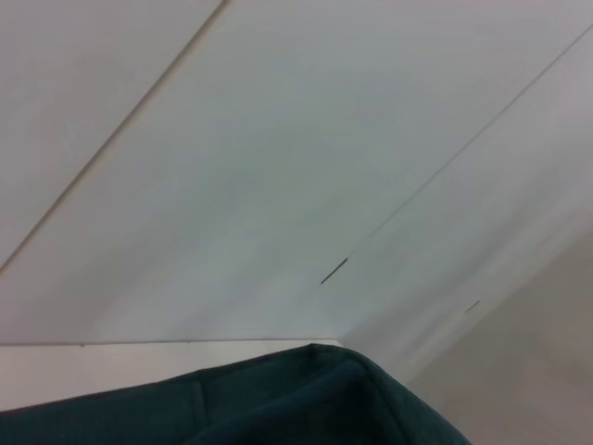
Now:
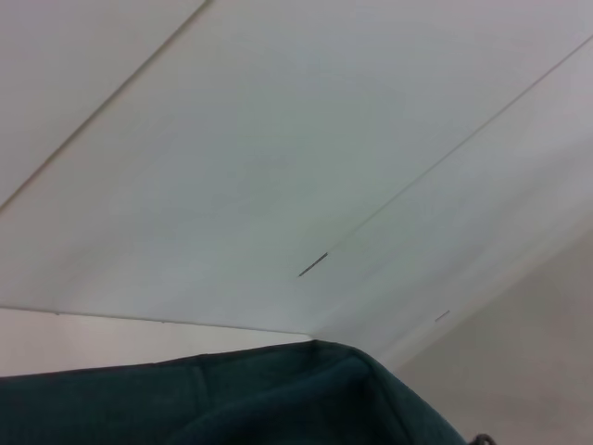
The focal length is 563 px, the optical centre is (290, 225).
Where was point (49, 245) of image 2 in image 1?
[65, 281]
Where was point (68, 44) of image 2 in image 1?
[61, 88]
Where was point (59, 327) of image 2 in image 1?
[83, 358]
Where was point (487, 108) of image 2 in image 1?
[499, 100]
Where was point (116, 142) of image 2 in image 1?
[120, 176]
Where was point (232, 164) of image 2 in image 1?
[240, 184]
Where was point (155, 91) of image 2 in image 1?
[154, 123]
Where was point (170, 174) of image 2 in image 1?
[178, 201]
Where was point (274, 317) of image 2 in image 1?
[299, 325]
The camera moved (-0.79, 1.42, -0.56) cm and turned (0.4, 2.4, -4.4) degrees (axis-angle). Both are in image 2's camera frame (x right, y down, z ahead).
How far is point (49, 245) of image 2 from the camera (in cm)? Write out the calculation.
In image 1: (65, 281)
Lens distortion: small
Without the rotation = (65, 281) rotated by (-0.4, -2.4, 4.4) degrees = (33, 267)
Parallax in y = 267 - 245 = 22 px
Pixels from centre = 267 - 225 = 42 px
Depth = (focal length * move down - pixels from centre * move ahead) / parallax = (563 * 1.42 - 42 * (-0.56)) / 22 = (799.46 - (-23.52)) / 22 = 822.98 / 22 = 37.4 cm
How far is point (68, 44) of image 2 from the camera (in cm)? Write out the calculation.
In image 1: (61, 88)
Lens distortion: small
Without the rotation = (61, 88) rotated by (-0.4, -2.4, 4.4) degrees = (45, 71)
Parallax in y = 71 - 44 = 27 px
Pixels from centre = 71 - 225 = -154 px
Depth = (focal length * move down - pixels from centre * move ahead) / parallax = (563 * 1.42 - (-154) * (-0.56)) / 27 = (799.46 - 86.24) / 27 = 713.22 / 27 = 26.4 cm
